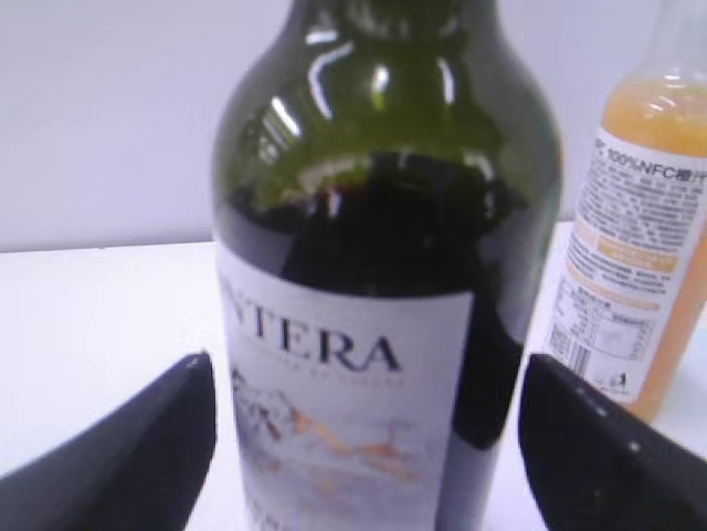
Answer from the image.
How much lateral travel brings the tool tip in line with the bottle seen at (x=632, y=293)?
=> Right: 92 mm.
In gripper-forward terms, how far away is the bottle seen at (x=632, y=293) from the tips?
=> 70 mm.
